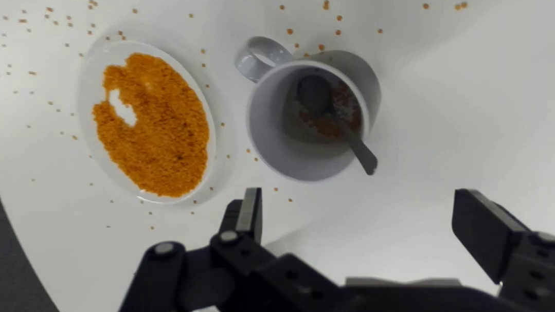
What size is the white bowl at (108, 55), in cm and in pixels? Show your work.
Physical span ≈ 18.8 cm
Edges: (115, 42), (177, 202)
Span in the image = √((177 − 115)² + (202 − 42)²) = 172 px
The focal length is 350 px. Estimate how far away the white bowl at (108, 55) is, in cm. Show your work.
Distance = focal length × physical span ÷ span in the image = 350 × 18.8 ÷ 172 = 38.3 cm
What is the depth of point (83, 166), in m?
0.478
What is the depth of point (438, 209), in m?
0.333
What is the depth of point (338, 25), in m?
0.307
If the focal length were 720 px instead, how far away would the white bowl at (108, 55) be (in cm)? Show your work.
Distance = focal length × physical span ÷ span in the image = 720 × 18.8 ÷ 172 = 78.7 cm
